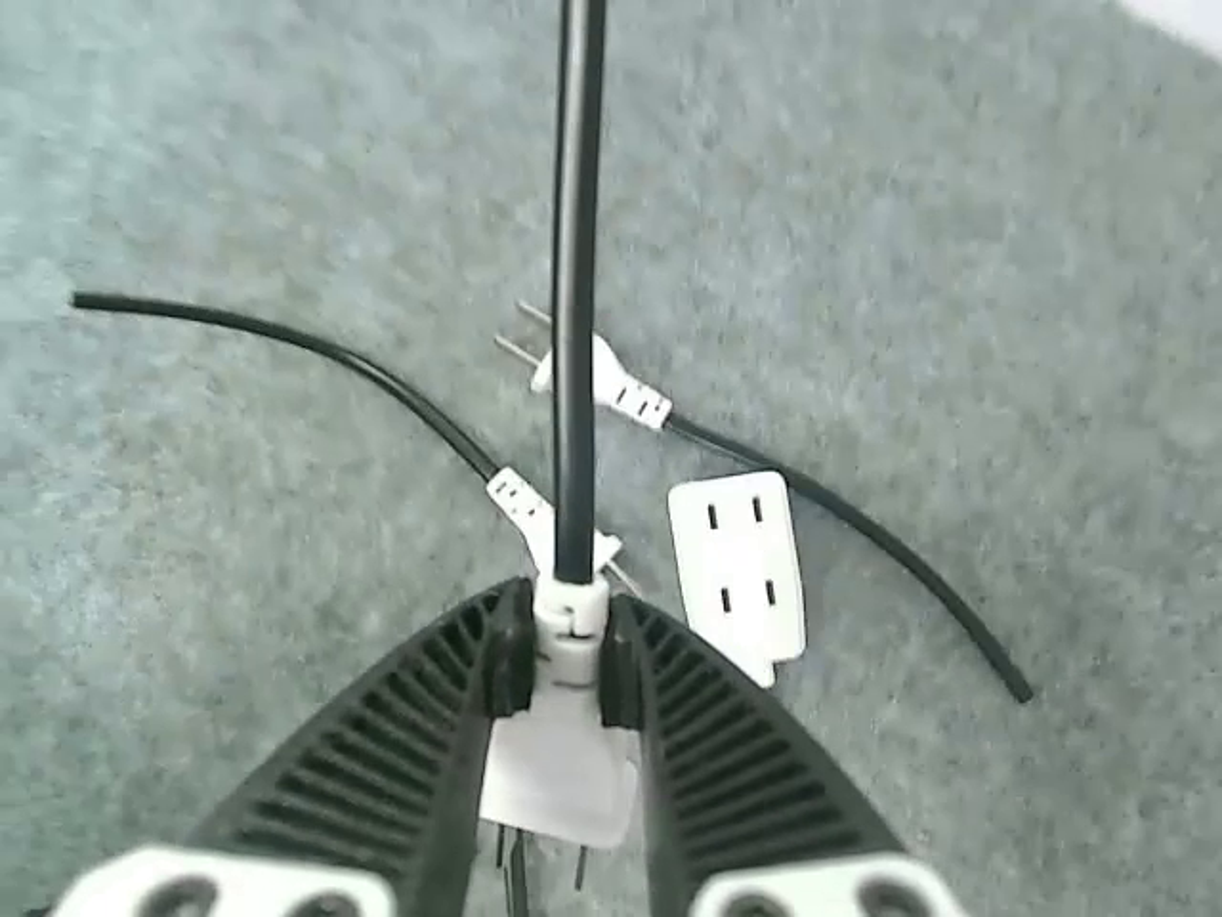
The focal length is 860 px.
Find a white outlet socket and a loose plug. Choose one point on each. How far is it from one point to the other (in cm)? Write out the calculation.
White outlet socket: at (736, 570), depth ~ 22.5 cm
Loose plug: at (510, 493), depth ~ 23.8 cm
Difference in the image plane ~ 6.4 cm
Depth difference = 23.8 - 22.5 = 1.3 cm
Distance = sqrt(difference in the image plane**2 + depth difference**2) = sqrt(6.4**2 + 1.3**2) = 6.5 cm
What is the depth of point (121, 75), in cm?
26.1
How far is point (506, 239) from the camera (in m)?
0.257
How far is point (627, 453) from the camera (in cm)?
25.0
